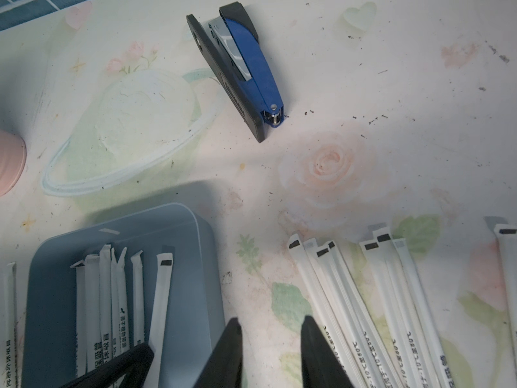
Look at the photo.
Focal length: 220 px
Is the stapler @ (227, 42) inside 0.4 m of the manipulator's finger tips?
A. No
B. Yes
B
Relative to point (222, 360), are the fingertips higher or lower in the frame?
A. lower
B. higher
B
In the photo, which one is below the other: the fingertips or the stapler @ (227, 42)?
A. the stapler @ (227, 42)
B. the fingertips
B
